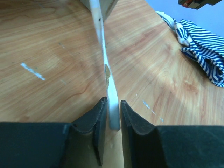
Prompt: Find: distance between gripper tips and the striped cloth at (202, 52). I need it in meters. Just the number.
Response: 0.306

